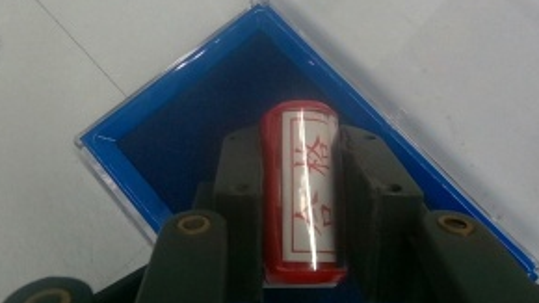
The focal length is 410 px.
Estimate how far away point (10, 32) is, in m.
0.162
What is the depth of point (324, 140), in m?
0.092
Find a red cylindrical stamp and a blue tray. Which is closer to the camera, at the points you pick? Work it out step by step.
Red cylindrical stamp: pixel (303, 209), depth ≈ 8.6 cm
Blue tray: pixel (153, 144), depth ≈ 13.5 cm
Compare the depths: 8.6 < 13.5
Closer to the camera: red cylindrical stamp
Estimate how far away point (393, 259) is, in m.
0.074
